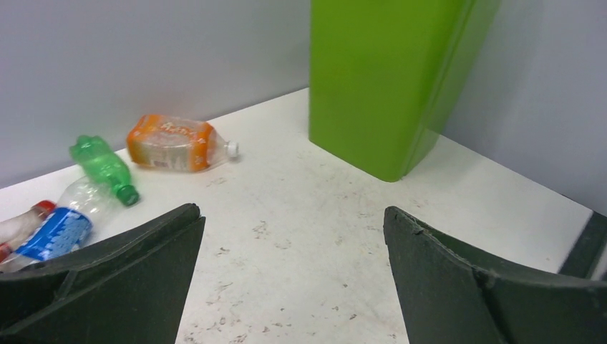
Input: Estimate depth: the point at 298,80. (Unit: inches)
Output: Around 34.7 inches.
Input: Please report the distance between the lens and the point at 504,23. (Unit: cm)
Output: I'd say 61.9 centimeters.
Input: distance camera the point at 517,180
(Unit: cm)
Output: 63.6 centimeters, roughly.
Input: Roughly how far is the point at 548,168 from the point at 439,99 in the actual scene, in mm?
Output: Close to 347 millimeters.
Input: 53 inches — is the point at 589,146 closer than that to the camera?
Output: yes
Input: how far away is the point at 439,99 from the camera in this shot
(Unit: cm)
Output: 52.1 centimeters.
